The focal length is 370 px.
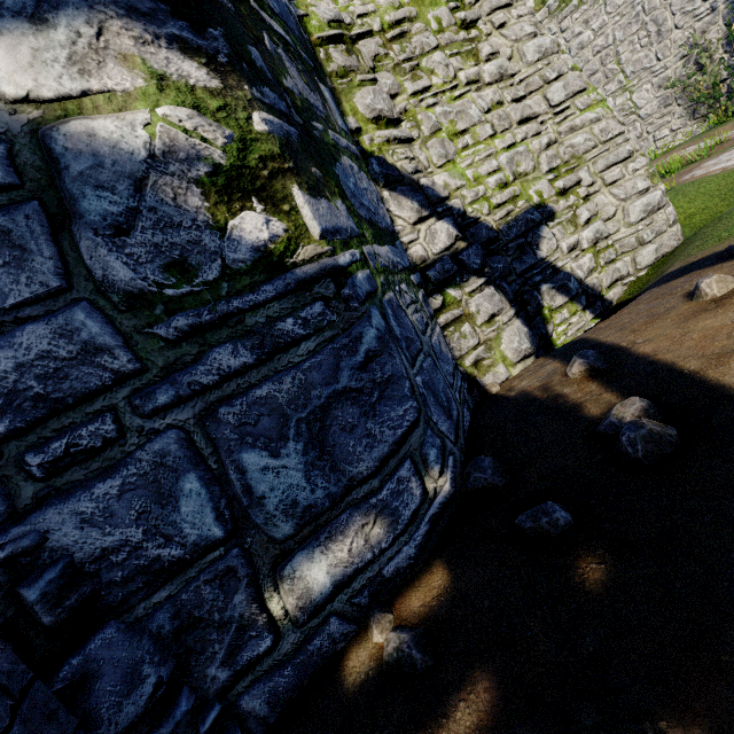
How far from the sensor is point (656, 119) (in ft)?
55.3

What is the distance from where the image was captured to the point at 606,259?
6.06m

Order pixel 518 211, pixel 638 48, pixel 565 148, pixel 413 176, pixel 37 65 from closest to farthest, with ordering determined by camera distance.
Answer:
1. pixel 37 65
2. pixel 413 176
3. pixel 518 211
4. pixel 565 148
5. pixel 638 48

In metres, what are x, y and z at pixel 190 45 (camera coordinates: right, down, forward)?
(-0.84, -1.54, 1.76)

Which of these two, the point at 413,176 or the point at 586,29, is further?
the point at 586,29

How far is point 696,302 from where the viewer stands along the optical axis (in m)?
3.34

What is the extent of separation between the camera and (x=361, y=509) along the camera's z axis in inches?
79.0

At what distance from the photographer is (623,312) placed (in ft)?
14.3

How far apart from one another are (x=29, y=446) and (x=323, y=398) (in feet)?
3.93

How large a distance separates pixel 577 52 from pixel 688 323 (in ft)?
73.6

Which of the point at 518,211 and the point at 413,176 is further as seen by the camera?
the point at 518,211

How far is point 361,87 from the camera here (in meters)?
4.95

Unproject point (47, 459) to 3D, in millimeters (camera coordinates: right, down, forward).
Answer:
(-1250, 361, 1437)

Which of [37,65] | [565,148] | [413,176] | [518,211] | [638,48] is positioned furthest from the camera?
[638,48]

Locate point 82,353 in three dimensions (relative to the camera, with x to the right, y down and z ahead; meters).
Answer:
(-1.15, -0.05, 1.48)

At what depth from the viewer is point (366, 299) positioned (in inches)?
94.0

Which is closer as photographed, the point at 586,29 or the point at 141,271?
the point at 141,271

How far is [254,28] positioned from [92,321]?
7.39 ft

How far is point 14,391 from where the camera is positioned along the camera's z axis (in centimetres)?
139

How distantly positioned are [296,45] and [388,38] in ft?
9.87

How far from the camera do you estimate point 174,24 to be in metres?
1.72

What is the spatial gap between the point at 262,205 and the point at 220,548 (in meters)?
1.68

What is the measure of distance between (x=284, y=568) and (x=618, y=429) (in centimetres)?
205
